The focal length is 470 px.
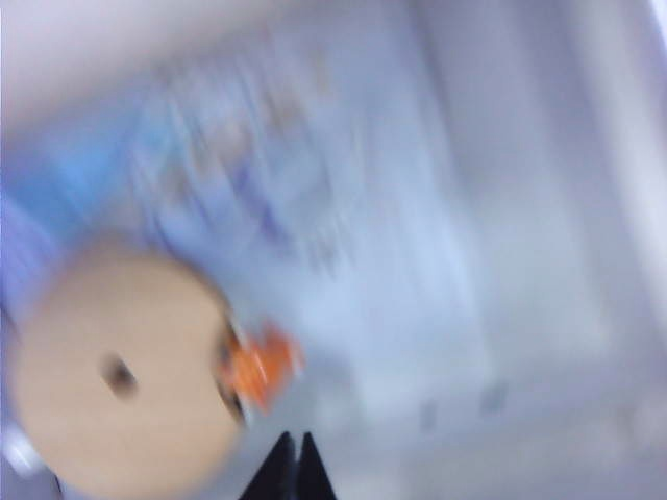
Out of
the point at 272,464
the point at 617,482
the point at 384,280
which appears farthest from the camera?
the point at 384,280

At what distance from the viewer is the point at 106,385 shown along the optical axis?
0.651 feet

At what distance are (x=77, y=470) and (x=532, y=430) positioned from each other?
0.192 m

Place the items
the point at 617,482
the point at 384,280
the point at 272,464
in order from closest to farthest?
the point at 272,464 < the point at 617,482 < the point at 384,280

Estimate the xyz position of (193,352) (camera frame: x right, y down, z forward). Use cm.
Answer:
(-5.9, 4.2, 19.3)

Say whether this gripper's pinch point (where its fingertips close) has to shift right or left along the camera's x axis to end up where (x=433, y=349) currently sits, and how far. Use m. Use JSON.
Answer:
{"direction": "right", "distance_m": 0.054}

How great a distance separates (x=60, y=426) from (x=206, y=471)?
0.067 meters

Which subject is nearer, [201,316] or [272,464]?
[272,464]

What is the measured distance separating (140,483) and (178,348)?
0.059 metres

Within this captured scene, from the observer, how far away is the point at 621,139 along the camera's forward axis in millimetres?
184

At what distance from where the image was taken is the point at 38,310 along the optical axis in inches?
8.05

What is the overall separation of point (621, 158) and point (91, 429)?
24.1 cm

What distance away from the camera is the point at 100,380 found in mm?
199

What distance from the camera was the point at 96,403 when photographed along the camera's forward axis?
19.9 cm

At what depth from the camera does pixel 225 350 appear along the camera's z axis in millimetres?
191

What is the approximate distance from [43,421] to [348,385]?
13.5 cm

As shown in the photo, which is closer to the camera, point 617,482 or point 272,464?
point 272,464

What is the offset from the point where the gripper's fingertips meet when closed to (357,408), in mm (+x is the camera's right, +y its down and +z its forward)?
(18, 42, 137)

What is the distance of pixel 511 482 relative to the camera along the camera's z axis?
18.2 centimetres

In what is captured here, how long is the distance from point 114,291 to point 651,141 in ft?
0.729

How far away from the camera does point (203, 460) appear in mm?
193

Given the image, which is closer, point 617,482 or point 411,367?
point 617,482

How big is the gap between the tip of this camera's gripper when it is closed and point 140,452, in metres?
0.133

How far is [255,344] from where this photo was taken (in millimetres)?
195

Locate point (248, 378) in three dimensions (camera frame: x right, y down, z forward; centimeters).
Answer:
(-3.5, 5.1, 18.4)

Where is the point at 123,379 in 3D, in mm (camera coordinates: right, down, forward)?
(-89, 54, 197)

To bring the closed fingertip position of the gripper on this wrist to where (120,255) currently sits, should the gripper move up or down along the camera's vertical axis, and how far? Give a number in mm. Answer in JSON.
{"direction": "up", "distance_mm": 34}
